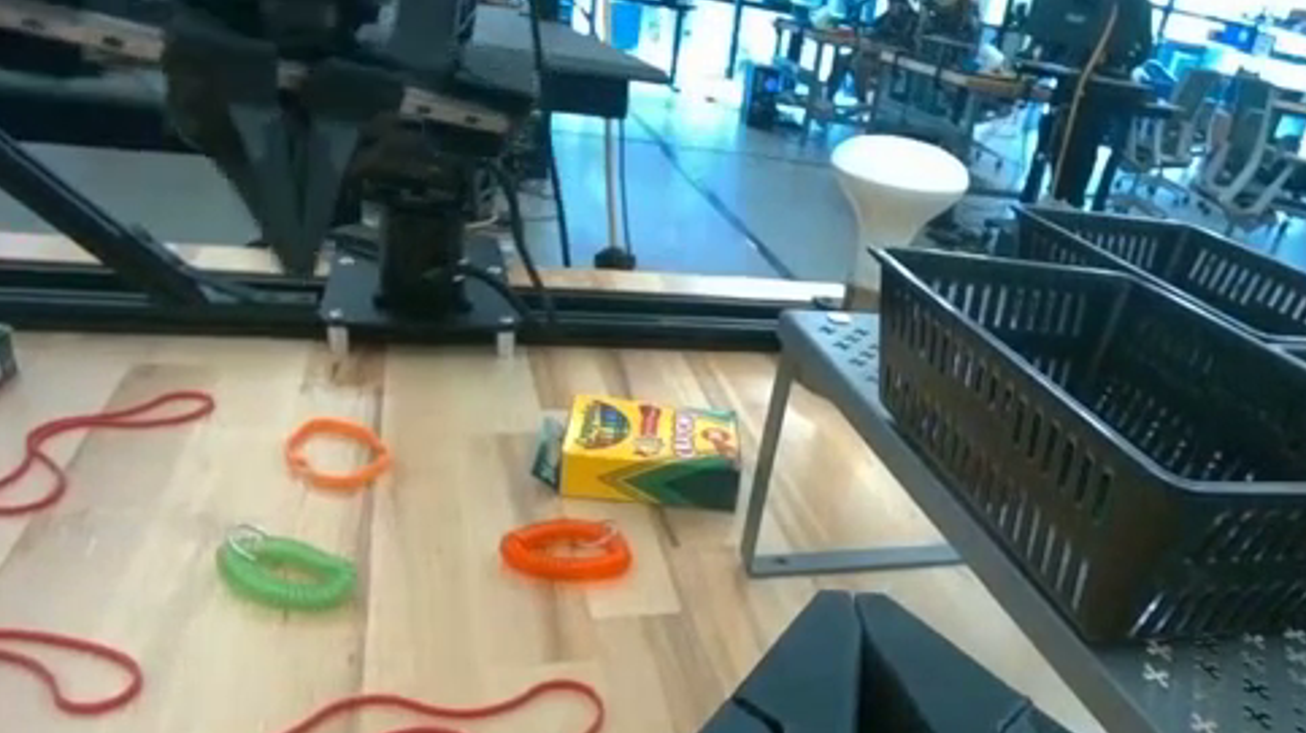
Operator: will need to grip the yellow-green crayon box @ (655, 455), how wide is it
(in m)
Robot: around 0.095 meters
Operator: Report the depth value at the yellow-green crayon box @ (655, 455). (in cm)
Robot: around 47.6 centimeters
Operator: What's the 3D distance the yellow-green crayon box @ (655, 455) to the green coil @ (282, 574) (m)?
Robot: around 0.186 meters
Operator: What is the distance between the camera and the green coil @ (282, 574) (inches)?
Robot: around 15.0 inches
